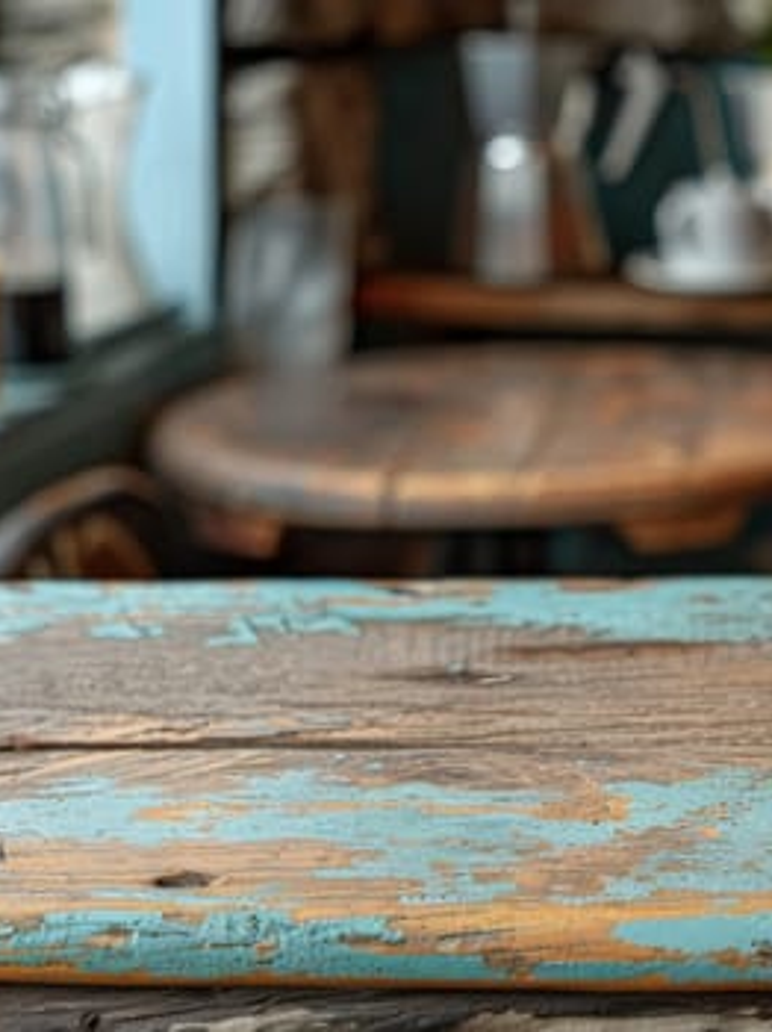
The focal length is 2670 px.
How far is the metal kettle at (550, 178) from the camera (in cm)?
358.0
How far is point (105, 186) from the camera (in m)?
2.746
